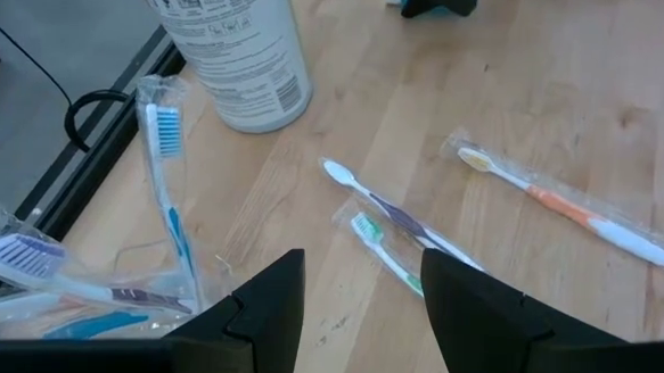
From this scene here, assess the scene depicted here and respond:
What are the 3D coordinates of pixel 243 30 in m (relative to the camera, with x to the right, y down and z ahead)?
(-0.065, -0.115, 0.272)

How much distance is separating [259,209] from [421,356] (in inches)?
7.24

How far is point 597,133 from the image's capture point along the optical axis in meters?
0.33

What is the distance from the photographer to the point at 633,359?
40mm

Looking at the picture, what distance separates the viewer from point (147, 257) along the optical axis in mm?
332

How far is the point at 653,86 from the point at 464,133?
0.18 meters

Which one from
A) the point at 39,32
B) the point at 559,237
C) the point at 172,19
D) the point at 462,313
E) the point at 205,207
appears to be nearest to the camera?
the point at 462,313

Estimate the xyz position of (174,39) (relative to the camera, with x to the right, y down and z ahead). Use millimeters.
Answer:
(-121, -114, 285)

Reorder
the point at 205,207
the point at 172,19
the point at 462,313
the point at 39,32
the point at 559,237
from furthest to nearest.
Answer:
1. the point at 39,32
2. the point at 205,207
3. the point at 559,237
4. the point at 172,19
5. the point at 462,313

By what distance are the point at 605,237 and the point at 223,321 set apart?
321mm

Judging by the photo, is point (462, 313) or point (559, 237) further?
point (559, 237)

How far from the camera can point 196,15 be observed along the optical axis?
254 mm

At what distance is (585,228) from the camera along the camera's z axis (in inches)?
11.56

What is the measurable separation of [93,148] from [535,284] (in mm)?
429

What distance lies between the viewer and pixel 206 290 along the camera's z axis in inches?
12.08

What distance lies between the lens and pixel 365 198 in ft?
1.08

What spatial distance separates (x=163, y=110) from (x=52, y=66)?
2.15 m

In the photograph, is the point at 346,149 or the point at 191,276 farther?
the point at 346,149

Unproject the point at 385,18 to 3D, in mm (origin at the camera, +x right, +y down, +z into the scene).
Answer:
(62, -195, 433)

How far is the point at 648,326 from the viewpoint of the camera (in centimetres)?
25.6

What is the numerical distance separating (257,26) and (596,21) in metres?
0.35

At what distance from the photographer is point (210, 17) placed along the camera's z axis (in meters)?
0.26

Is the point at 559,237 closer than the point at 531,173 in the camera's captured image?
Yes
